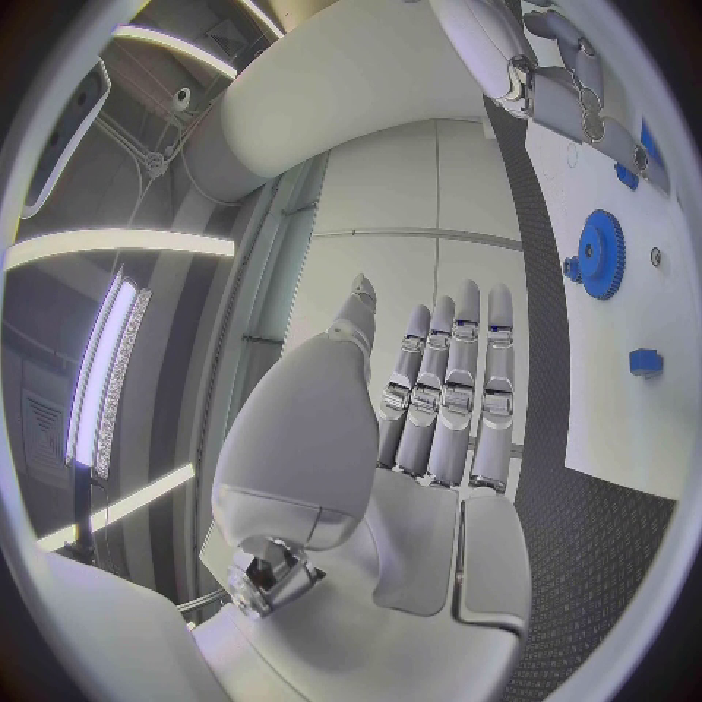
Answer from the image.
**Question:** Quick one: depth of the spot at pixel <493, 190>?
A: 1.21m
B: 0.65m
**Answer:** B

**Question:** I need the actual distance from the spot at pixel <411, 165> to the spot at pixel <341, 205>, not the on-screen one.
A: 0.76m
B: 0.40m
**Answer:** B

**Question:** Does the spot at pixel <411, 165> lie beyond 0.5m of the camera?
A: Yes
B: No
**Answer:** A

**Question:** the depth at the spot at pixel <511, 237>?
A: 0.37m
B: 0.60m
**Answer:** B

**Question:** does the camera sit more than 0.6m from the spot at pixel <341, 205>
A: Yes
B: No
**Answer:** A

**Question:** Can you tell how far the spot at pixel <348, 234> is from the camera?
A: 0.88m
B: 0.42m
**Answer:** A

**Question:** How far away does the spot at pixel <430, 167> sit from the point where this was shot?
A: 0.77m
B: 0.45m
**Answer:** A

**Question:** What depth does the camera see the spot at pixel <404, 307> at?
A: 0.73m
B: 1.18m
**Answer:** A

